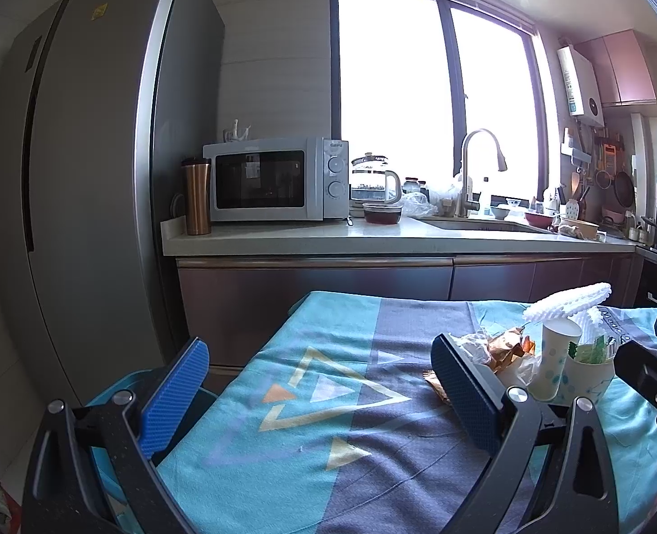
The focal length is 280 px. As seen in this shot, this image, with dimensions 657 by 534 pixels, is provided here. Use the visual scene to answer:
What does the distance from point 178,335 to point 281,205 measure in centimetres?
48.4

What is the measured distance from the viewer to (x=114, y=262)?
515 millimetres

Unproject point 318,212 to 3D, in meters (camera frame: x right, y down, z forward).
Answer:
(-0.029, -0.157, 0.788)

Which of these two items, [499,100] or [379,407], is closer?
[379,407]

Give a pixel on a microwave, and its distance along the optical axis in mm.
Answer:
(272, 184), 777 mm

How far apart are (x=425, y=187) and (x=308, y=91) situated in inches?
26.68

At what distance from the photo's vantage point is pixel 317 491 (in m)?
0.156

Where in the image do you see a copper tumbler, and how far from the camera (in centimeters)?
[197, 195], 64.0 centimeters

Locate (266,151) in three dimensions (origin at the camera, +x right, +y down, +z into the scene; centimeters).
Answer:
(-18.0, -33.4, 74.4)

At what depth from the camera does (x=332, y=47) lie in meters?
1.047

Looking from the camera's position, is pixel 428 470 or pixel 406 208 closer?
pixel 428 470

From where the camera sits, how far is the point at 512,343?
23.6 centimetres

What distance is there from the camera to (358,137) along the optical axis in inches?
48.56

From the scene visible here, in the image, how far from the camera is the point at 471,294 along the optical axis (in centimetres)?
71.5

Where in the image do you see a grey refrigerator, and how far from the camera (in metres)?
(92, 170), 0.448 metres

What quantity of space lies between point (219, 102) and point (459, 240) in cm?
109.3

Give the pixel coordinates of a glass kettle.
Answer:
(374, 184)

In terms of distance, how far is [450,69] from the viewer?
3.704 ft

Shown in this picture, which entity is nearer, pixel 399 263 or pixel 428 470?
pixel 428 470

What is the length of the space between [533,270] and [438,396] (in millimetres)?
727

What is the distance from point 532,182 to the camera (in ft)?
4.501

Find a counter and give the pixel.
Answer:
(362, 238)

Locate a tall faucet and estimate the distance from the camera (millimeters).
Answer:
(465, 170), 1107 millimeters
